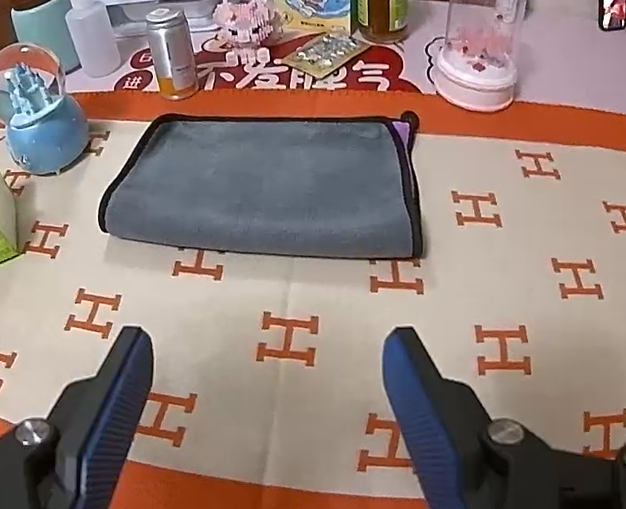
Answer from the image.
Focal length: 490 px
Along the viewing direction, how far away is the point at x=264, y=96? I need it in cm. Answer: That's 57.5 centimetres.
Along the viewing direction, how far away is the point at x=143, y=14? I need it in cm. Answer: That's 67.5 centimetres.
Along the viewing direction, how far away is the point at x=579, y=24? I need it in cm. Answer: That's 70.0 centimetres.
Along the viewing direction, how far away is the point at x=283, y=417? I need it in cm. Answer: That's 34.4 centimetres.
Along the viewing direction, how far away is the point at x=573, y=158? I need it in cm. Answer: That's 49.5 centimetres.
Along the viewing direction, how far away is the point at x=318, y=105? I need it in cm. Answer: That's 56.1 centimetres.
